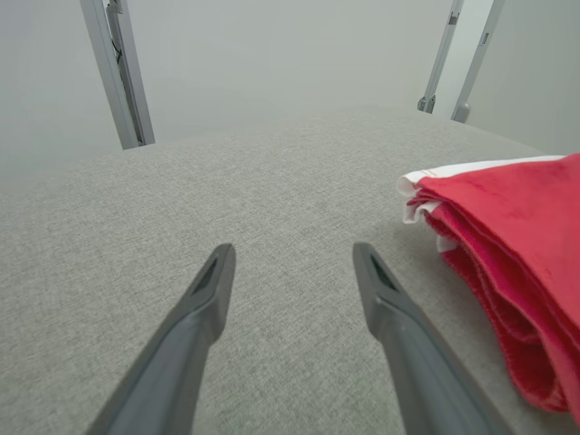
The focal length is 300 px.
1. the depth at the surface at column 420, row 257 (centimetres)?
The surface at column 420, row 257 sits about 19.0 cm away.
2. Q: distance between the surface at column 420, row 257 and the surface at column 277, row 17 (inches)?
About 25.6 in, straight-line.
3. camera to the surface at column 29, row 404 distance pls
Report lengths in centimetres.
11.0 cm.
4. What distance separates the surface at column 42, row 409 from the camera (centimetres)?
Roughly 10.9 cm from the viewpoint.
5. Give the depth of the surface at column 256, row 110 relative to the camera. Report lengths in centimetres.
I'd say 73.1 cm.
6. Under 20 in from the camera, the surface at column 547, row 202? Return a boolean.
True
